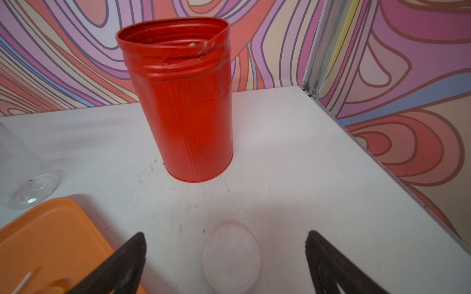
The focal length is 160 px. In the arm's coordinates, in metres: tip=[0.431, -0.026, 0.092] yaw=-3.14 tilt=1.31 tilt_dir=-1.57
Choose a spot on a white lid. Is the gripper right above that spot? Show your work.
White lid: at (231, 253)
Going straight down, the gripper lands at: (229, 275)
Error right in the image ≈ 0.002 m
Error up in the image ≈ 0.015 m
Image right, in the arm's axes = (cos(yaw), sin(yaw)) = (cos(-3.14), sin(-3.14)) = (-1.000, -0.002)
Image up, in the arm's axes = (-sin(yaw), cos(yaw)) = (0.002, -1.000)
Move = error right * image right + error up * image up = 0.002 * (-1.000, -0.002) + 0.015 * (0.002, -1.000) = (-0.002, -0.015) m
Goal = tip + move = (0.431, -0.026) + (-0.002, -0.015) = (0.429, -0.041) m
Length of the move = sqrt((-0.002)^2 + (-0.015)^2) = 0.015 m
Lined up (within 0.02 m)? 0.015 < 0.02, so yes
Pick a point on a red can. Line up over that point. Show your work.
Red can: at (175, 51)
Going straight down, the gripper lands at: (229, 275)
Error right in the image ≈ -0.038 m
Error up in the image ≈ 0.095 m
Image right, in the arm's axes = (cos(yaw), sin(yaw)) = (cos(-3.14), sin(-3.14)) = (-1.000, -0.002)
Image up, in the arm's axes = (-sin(yaw), cos(yaw)) = (0.002, -1.000)
Move = error right * image right + error up * image up = -0.038 * (-1.000, -0.002) + 0.095 * (0.002, -1.000) = (0.038, -0.095) m
Goal = tip + move = (0.431, -0.026) + (0.038, -0.095) = (0.469, -0.121) m
Length of the move = sqrt(0.038^2 + (-0.095)^2) = 0.102 m
Lined up to begin with (within 0.02 m)? 0.102 >= 0.02, so no
